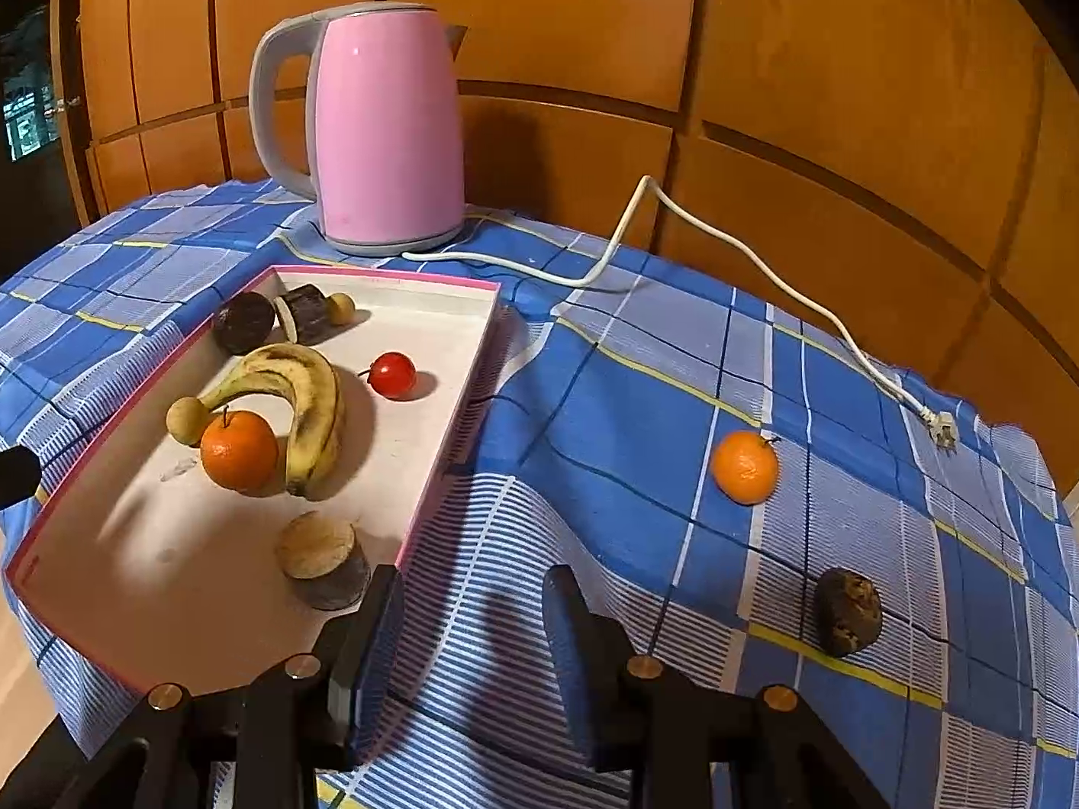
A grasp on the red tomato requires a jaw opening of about three centimetres.
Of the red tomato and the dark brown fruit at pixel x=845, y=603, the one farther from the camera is the red tomato.
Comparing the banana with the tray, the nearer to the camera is the tray.
